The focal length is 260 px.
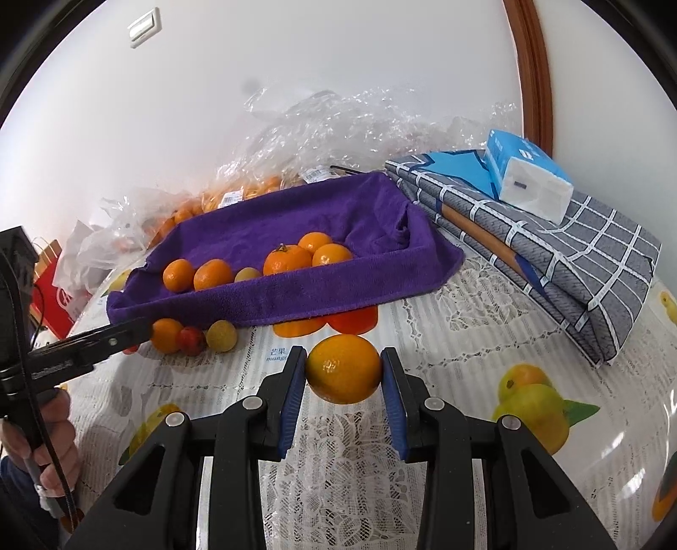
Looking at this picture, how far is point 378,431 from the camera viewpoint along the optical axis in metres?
0.125

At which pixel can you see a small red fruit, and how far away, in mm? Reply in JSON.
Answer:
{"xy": [191, 339], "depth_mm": 183}

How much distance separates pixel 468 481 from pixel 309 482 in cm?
9.6

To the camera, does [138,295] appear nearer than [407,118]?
Yes

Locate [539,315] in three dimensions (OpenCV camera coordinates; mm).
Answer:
(148, 20, 155)

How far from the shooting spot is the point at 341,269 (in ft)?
0.598

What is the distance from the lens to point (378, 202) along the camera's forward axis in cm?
29.0

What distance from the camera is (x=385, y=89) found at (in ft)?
1.265

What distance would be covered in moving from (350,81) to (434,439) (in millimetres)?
537

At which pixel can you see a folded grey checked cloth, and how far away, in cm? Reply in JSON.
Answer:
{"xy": [550, 250], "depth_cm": 13.9}

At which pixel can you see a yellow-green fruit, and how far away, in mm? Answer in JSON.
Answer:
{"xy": [221, 335], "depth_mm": 180}

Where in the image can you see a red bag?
[55,292]

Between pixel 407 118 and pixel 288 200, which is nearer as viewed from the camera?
pixel 288 200

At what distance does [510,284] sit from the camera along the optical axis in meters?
0.183

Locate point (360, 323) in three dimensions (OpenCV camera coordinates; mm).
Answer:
(12, 25, 188)

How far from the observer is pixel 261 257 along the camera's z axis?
0.907ft

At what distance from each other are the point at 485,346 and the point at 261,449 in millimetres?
146

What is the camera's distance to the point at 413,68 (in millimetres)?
356

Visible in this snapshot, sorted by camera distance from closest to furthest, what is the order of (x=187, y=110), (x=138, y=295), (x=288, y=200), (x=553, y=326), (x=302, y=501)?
(x=302, y=501) → (x=553, y=326) → (x=138, y=295) → (x=288, y=200) → (x=187, y=110)

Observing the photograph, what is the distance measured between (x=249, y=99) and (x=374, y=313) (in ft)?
1.569

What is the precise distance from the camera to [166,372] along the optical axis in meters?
0.179

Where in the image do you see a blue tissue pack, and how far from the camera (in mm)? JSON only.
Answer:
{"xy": [527, 176], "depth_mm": 202}

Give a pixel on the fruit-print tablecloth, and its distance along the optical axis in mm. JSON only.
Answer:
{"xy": [444, 322], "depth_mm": 173}
